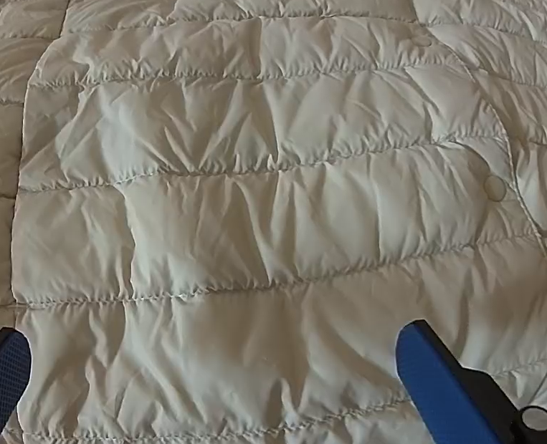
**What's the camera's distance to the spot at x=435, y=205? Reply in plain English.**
The camera sees the spot at x=435, y=205 at a depth of 14.6 cm.

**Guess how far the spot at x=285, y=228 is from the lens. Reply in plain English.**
The range from the camera to the spot at x=285, y=228 is 13.9 cm.

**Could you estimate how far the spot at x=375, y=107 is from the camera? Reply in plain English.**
The spot at x=375, y=107 has a depth from the camera of 16.6 cm.

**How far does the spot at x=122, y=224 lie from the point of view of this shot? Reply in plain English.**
The spot at x=122, y=224 has a depth from the camera of 13.6 cm.

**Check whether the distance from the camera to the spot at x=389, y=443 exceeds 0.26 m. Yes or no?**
No.

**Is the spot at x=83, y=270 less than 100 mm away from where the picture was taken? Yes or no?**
No.

